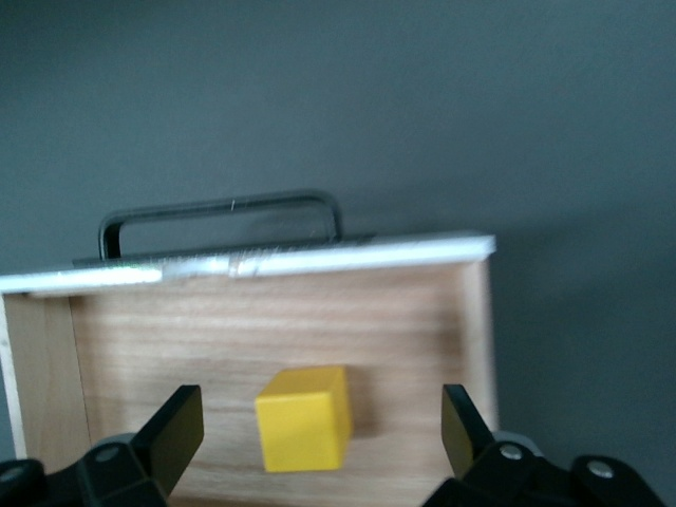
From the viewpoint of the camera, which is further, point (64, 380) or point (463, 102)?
point (463, 102)

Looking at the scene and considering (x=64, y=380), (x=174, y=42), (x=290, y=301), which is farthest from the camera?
(x=174, y=42)

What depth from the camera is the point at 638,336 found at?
0.367 metres

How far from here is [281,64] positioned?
0.367 metres

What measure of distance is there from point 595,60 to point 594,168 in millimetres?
87

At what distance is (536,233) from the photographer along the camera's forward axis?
36.4 cm

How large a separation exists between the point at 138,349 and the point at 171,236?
0.448 ft

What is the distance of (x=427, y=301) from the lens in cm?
27.1

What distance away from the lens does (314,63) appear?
0.364m

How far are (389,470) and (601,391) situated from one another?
22.9 centimetres

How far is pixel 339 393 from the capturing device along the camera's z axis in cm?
25.8

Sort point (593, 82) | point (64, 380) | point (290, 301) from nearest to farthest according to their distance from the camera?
point (290, 301) → point (64, 380) → point (593, 82)

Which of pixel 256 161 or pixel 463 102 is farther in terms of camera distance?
pixel 256 161

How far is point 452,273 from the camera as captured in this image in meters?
0.266

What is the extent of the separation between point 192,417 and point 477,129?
31.9 centimetres

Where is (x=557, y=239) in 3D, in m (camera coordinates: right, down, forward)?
(0.193, -0.014, 0.362)

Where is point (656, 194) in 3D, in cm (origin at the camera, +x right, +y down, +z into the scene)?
(26.9, -5.1, 34.5)

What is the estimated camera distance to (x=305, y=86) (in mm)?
368

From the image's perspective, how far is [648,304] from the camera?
36.2cm

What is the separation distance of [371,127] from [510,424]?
0.314 metres

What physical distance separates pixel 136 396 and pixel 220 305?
0.104 metres

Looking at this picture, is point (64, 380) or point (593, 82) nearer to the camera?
point (64, 380)

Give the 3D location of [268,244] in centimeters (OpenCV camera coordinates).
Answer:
(-6.9, -1.0, 39.1)
